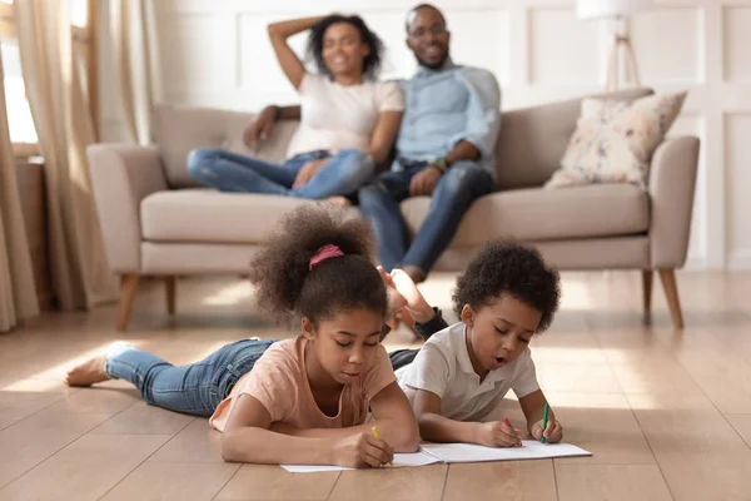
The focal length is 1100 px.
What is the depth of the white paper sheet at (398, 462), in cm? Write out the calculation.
Edges: (288, 472), (436, 457)
Physical size: about 25.0 cm
Size in pixels = sqrt((436 - 288)^2 + (472 - 457)^2) = 149 px
Distance from the camera = focal length * physical size / size in pixels = 1100 * 25.0 / 149 = 184.6 cm
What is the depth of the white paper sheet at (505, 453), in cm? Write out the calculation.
Edges: (427, 453), (582, 448)
Physical size: about 27.2 cm
Size in pixels = sqrt((582 - 427)^2 + (453 - 448)^2) = 155 px
Distance from the camera = focal length * physical size / size in pixels = 1100 * 27.2 / 155 = 193.0 cm
